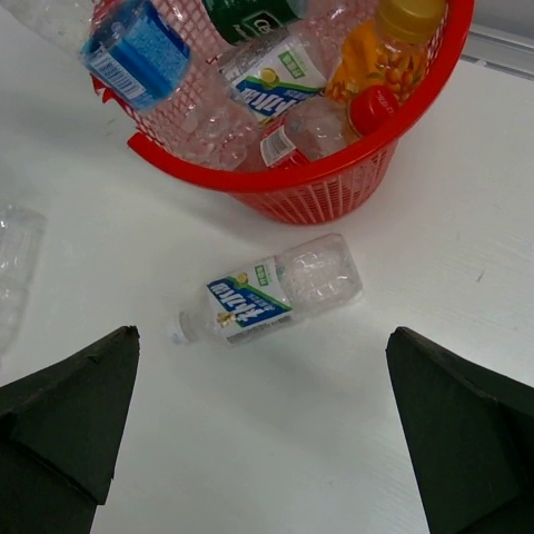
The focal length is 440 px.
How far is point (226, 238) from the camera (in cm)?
49.1
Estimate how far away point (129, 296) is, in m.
0.505
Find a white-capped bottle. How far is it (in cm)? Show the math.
Position in the image: (276, 292)
Edge pixels: (169, 332), (353, 262)
Size in the image = √((353 − 169)² + (332 − 262)²) = 197 px
Real size ≈ 19.3 cm
Distance from the camera = focal length × real size ÷ size in the image = 440 × 19.3 ÷ 197 = 43.1 cm
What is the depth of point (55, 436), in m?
0.089
